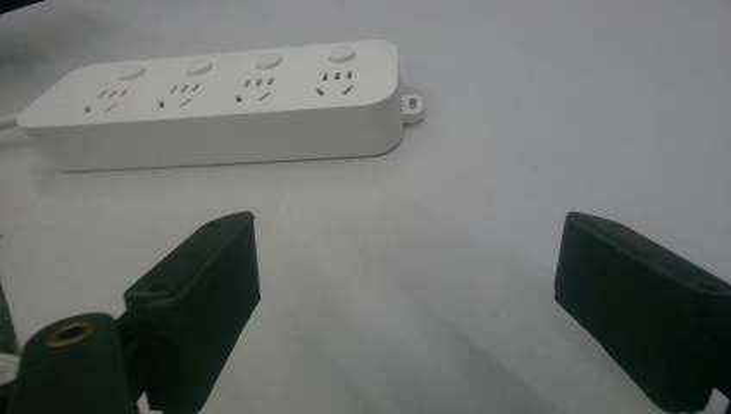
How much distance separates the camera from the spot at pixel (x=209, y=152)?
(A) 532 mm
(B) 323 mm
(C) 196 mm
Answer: (C)
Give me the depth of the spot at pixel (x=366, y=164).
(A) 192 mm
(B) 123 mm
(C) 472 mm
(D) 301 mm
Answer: (A)
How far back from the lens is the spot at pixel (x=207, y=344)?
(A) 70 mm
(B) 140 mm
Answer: (A)
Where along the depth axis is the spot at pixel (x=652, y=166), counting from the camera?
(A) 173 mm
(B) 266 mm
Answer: (A)
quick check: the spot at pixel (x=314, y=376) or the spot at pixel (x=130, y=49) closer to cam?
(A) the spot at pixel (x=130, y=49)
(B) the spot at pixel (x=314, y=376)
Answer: (B)
